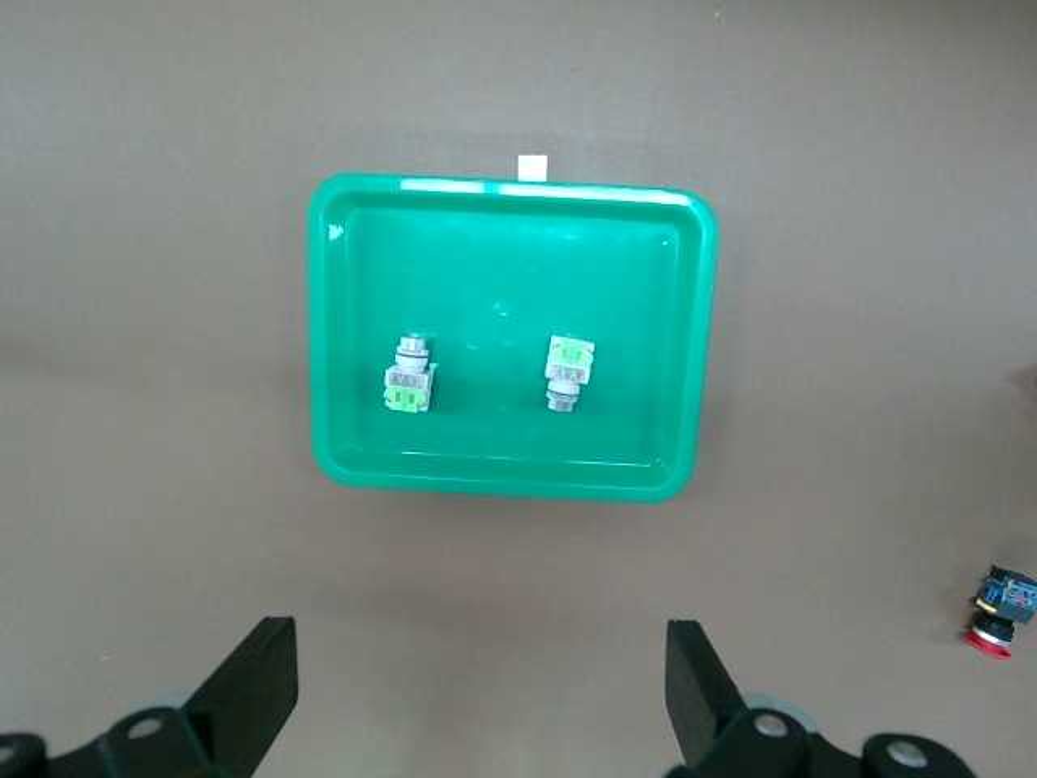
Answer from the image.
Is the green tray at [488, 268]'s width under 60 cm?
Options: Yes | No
Yes
